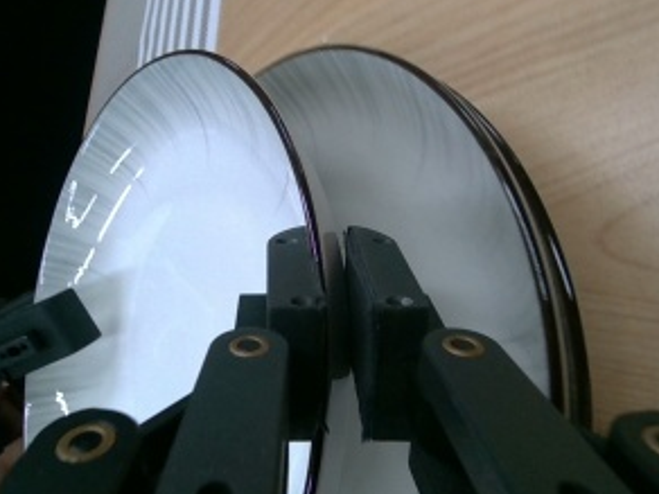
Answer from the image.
The point at column 132, row 294 vs the point at column 418, row 48, which is nearer the lens? Answer in a sentence. The closer one is the point at column 418, row 48.
distance from camera to the point at column 86, row 25 (cm)? Answer in a sentence. I'd say 57.6 cm.
Which is closer: the point at column 630, row 163, the point at column 190, row 285? Answer in a sentence. That would be the point at column 630, row 163.
Now find how far the point at column 86, row 25 is from the point at column 132, row 294. [cm] Tell me briefly. Roughly 52.4 cm in a straight line.
